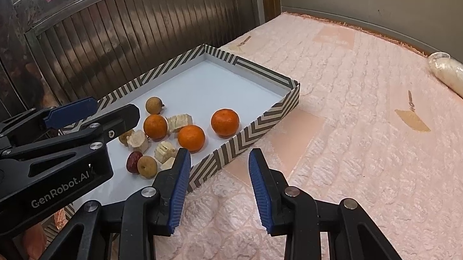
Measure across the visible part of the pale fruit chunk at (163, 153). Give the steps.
Physical size ≈ 2.4 cm
Edge pixels: (159, 161), (171, 143)
Apparent size = sqrt((171 - 159)^2 + (161 - 143)^2) = 22 px
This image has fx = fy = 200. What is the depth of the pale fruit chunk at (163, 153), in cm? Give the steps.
Distance = focal length * physical size / apparent size = 200 * 2.4 / 22 = 21.8 cm
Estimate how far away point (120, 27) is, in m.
0.40
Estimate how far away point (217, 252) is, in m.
0.14
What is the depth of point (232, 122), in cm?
22.6
